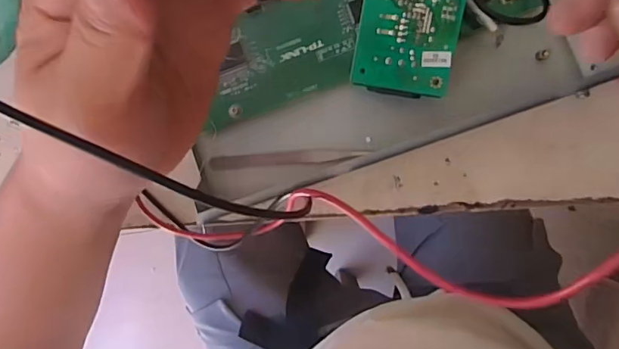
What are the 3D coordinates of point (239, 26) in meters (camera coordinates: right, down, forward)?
(-0.043, -0.091, 0.299)

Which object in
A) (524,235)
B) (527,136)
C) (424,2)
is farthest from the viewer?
(524,235)

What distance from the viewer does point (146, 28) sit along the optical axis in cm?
12.6

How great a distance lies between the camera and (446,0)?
255mm

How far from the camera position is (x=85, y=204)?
188mm

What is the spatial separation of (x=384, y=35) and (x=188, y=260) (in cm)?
41.7

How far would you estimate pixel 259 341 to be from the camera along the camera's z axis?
54.6 cm

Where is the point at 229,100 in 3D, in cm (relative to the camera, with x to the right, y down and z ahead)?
(-4.9, -4.6, 30.0)

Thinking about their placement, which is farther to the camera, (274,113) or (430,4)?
(274,113)

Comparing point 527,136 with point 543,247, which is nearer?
point 527,136

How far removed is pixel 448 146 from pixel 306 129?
8.6 cm

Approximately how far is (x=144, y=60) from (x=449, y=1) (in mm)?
179

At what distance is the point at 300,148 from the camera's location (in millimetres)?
306

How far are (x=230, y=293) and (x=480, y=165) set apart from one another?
0.365 meters

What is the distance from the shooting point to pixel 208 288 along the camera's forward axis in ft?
1.902

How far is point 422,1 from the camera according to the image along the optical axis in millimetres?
256

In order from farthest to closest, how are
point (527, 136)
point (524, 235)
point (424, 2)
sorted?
1. point (524, 235)
2. point (527, 136)
3. point (424, 2)

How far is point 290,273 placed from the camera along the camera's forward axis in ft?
1.896

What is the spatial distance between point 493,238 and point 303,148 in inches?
12.22

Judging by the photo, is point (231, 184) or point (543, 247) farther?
point (543, 247)

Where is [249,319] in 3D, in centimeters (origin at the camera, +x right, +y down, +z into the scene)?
(-6.8, 16.1, 55.3)

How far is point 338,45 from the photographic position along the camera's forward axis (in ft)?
0.964

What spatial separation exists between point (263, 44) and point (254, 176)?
0.082 meters
